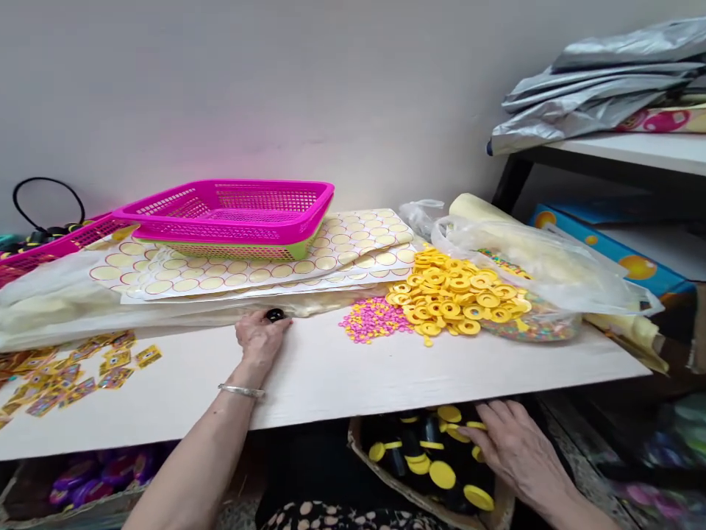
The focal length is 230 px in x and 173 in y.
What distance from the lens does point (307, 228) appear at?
0.39 meters

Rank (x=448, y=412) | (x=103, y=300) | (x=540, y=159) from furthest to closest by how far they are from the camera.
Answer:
(x=540, y=159) → (x=103, y=300) → (x=448, y=412)

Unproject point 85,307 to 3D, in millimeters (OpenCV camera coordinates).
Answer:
(-522, 111, 431)

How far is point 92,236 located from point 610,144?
97.2cm

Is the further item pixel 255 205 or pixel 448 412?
pixel 255 205

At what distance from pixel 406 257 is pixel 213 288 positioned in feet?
1.23

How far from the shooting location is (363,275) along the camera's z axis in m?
0.45

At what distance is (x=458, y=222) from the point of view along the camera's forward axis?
0.51 meters

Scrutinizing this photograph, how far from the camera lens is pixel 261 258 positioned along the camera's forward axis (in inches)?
18.34

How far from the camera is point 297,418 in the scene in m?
0.31

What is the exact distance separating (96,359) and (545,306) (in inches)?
31.95

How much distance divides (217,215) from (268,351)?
0.46 meters

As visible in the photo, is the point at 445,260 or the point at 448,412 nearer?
the point at 448,412

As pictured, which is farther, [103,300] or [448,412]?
[103,300]

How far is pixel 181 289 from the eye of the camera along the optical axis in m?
0.41

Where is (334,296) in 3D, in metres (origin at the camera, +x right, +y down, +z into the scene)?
(-0.038, 0.083, 0.468)

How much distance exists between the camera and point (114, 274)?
40.8 centimetres

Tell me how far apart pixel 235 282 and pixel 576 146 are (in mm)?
635

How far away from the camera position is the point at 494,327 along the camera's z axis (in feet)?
1.26

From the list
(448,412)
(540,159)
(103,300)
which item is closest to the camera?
(448,412)

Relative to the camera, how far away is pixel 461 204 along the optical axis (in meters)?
0.63

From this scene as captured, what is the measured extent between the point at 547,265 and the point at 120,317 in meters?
0.81

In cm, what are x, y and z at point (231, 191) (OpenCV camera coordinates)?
(-29.8, -23.7, 55.3)
